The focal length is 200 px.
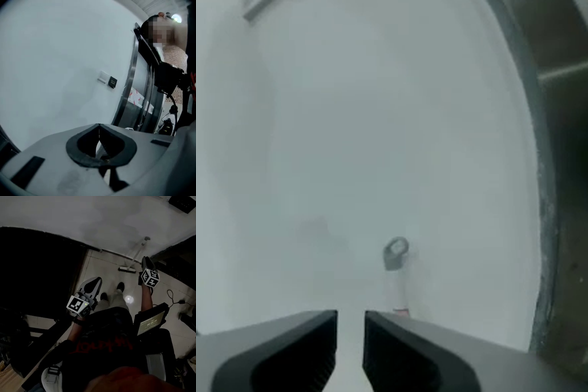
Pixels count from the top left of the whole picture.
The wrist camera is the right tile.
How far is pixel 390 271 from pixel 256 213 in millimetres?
233

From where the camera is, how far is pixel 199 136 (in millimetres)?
279

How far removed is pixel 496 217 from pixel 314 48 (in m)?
0.286

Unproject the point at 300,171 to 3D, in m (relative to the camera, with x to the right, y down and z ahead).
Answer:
(-0.120, -0.033, 0.246)

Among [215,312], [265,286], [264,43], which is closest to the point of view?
[264,43]

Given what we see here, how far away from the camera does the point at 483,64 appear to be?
178 millimetres

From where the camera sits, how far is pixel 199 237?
0.339m

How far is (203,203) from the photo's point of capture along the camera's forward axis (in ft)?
1.023

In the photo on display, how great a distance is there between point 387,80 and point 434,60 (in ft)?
0.169

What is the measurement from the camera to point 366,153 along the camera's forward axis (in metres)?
0.223

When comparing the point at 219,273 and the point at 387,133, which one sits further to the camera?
the point at 219,273

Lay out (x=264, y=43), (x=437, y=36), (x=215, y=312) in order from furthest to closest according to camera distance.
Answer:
(x=215, y=312)
(x=264, y=43)
(x=437, y=36)

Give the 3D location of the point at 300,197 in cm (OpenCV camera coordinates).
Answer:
(-12.4, 0.0, 25.5)

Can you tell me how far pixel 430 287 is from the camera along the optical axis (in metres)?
0.237

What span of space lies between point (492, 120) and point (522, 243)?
133mm

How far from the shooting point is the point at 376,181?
22.7cm

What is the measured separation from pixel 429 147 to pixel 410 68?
3.30 inches

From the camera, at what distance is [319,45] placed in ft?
0.677

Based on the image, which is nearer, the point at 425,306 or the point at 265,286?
the point at 425,306

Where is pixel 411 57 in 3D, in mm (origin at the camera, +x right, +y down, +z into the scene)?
(24, -143, 191)

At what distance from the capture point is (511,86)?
17.6 cm

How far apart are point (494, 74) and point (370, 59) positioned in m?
0.127

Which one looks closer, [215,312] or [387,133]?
[387,133]
